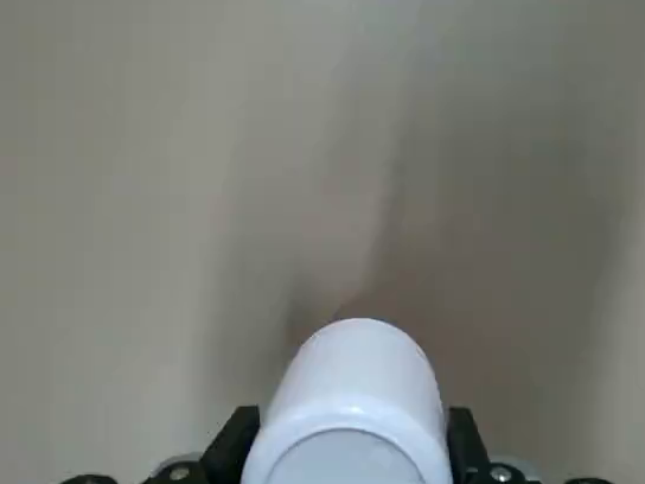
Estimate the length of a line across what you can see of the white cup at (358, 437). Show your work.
Physical span ≈ 5.0 cm
Edge pixels: (257, 437), (445, 437)
Span in pixels = 445 - 257 = 188 px
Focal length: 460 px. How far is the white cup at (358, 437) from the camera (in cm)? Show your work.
Depth = focal length * physical span / span in pixels = 460 * 5.0 / 188 = 12.2 cm
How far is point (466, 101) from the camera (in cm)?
25.0
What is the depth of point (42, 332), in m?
0.25
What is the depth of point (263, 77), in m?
0.25
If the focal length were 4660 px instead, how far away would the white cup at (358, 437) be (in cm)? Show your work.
Depth = focal length * physical span / span in pixels = 4660 * 5.0 / 188 = 123.9 cm
